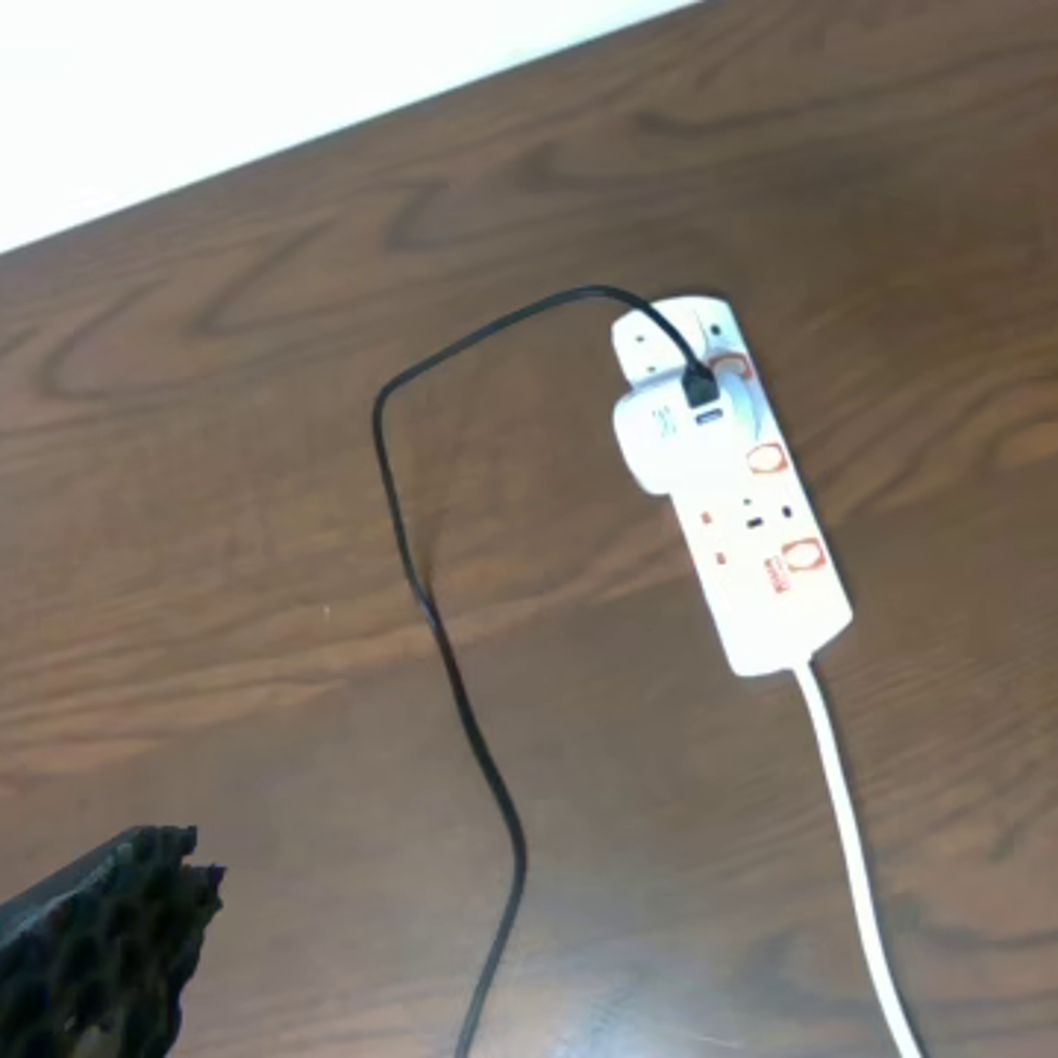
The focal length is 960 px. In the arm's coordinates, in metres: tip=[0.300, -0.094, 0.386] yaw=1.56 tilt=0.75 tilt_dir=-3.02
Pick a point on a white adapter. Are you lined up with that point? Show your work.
White adapter: at (706, 454)
Where the gripper would land if lowered straight down: (730, 840)
Error right in the picture: about -0.005 m
Error up in the picture: about 0.179 m
Picture right, in the arm's axes = (cos(yaw), sin(yaw)) = (cos(1.56), sin(1.56)) = (0.011, 1.000)
Picture up, in the arm's axes = (-sin(yaw), cos(yaw)) = (-1.000, 0.011)
Move = error right * picture right + error up * picture up = -0.005 * (0.011, 1.000) + 0.179 * (-1.000, 0.011) = (-0.179, -0.003) m
Target = tip + move = (0.300, -0.094) + (-0.179, -0.003) = (0.121, -0.097) m
Distance to move = sqrt((-0.179)^2 + (-0.003)^2) = 0.179 m
Lined up (within 0.02 m)? 0.179 >= 0.02, so no
